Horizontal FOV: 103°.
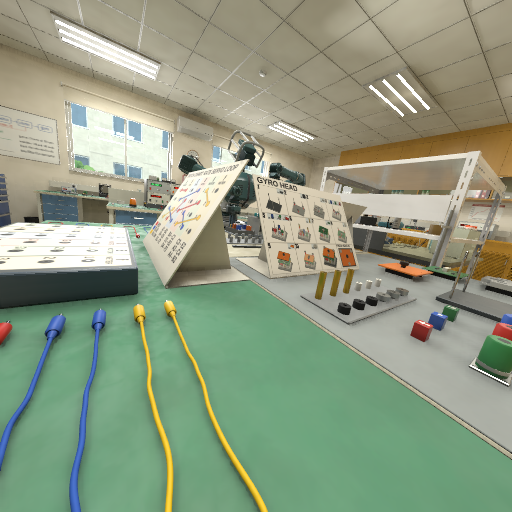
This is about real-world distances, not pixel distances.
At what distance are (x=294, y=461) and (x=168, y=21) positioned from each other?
3.732m

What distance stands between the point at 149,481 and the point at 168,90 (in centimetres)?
521.3

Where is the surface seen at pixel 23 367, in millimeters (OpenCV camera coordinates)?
(-216, 103, 188)

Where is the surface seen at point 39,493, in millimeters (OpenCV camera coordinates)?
(-122, 134, 114)

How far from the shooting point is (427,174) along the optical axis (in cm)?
129.9

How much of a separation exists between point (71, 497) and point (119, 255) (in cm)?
34.5

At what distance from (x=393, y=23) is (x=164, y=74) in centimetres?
325.7

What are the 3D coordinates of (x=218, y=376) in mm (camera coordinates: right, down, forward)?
(-38, 123, 207)

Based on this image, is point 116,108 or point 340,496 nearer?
point 340,496

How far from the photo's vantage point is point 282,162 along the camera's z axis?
21.365 feet

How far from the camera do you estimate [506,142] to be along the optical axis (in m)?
3.416

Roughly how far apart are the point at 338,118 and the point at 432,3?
230.9cm

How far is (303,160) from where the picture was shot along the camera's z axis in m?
6.955

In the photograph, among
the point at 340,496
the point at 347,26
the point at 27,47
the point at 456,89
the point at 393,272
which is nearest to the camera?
the point at 340,496

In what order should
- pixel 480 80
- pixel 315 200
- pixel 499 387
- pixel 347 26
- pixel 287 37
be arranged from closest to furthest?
pixel 499 387 < pixel 315 200 < pixel 347 26 < pixel 287 37 < pixel 480 80

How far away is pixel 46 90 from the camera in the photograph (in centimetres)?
350.2

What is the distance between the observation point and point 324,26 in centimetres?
213.1

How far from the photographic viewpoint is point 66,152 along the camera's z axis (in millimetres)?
3827

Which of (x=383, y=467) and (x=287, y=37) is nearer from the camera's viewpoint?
(x=383, y=467)

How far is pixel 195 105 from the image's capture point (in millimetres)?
4308

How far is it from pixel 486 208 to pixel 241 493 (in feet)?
19.167

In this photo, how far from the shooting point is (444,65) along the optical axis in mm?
2416

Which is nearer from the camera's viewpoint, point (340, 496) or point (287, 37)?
point (340, 496)
